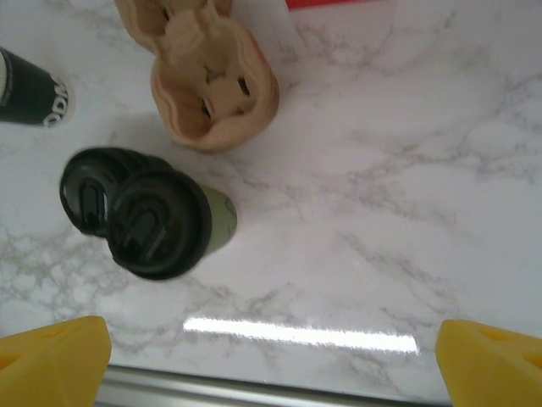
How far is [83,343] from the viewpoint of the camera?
0.271 ft

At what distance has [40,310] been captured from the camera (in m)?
0.428

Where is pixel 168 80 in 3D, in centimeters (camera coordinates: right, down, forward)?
(-9.6, -11.7, 31.1)

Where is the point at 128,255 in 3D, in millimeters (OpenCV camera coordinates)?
(-106, 37, 247)

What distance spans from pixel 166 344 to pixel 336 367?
0.630 ft

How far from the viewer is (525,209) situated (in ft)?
0.947

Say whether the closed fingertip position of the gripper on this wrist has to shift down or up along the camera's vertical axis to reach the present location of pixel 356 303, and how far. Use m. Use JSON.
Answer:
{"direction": "down", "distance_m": 0.059}

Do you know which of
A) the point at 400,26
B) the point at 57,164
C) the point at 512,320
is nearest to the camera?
the point at 512,320

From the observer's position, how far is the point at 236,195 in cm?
35.8

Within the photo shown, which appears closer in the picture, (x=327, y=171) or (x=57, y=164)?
(x=327, y=171)

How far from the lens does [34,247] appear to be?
1.412 ft

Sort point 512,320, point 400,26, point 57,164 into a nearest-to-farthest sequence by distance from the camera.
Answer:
point 512,320
point 400,26
point 57,164

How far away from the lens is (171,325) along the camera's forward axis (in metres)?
0.379

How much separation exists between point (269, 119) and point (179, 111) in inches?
3.29

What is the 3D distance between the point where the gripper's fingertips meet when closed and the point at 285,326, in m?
0.266

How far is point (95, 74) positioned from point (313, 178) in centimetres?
29.9

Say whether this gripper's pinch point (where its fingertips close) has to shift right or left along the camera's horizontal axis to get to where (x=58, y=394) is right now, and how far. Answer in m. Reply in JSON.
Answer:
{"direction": "left", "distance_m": 0.048}

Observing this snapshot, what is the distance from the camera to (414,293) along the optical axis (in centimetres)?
31.2

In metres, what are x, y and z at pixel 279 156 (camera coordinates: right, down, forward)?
(0.009, -0.051, 0.345)

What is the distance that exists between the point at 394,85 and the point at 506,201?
0.145 meters

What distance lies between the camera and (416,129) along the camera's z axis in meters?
0.312

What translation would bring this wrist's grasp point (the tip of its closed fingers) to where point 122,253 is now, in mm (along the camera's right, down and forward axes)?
(-111, 0, 155)

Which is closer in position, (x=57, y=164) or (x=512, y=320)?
(x=512, y=320)

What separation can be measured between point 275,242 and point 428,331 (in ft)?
0.548

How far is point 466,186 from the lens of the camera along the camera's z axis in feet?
0.987

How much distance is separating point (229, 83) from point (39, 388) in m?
0.304

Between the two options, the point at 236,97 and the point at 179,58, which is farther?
the point at 236,97
